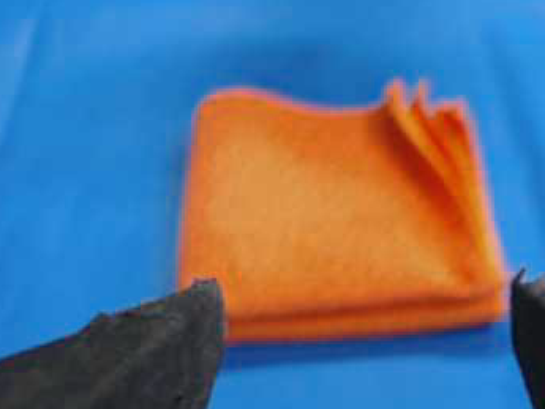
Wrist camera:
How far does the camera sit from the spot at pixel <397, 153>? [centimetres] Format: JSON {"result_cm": 49.2}
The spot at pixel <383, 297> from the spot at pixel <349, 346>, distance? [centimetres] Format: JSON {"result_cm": 2.5}
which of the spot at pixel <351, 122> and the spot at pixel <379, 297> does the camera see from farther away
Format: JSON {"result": "spot at pixel <351, 122>"}
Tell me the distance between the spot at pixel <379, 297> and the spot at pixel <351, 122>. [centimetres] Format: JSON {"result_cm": 11.9}
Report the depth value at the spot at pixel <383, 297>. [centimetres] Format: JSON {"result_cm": 42.6}
